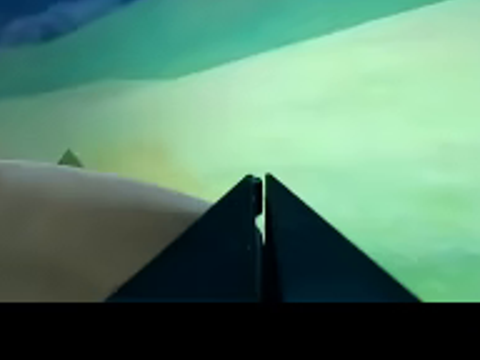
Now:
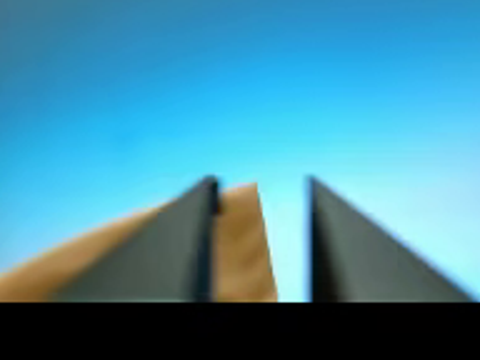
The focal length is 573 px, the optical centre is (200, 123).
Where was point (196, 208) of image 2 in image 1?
on the gripper
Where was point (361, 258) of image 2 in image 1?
on the gripper
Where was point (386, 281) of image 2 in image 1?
on the gripper
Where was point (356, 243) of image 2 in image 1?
on the gripper
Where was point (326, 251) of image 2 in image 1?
on the gripper
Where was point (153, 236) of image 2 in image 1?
on the gripper
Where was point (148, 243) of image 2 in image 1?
on the gripper
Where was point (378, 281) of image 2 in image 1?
on the gripper
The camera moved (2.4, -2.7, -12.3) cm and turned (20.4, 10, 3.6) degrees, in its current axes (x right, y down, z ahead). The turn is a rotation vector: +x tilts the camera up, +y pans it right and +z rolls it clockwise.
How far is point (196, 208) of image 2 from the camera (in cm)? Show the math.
Same point in image 1: it moves with the camera, so can't triangulate
Estimated depth ≈ 13.9 cm
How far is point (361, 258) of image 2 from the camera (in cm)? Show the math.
Same point in image 1: it moves with the camera, so can't triangulate
Estimated depth ≈ 11.3 cm
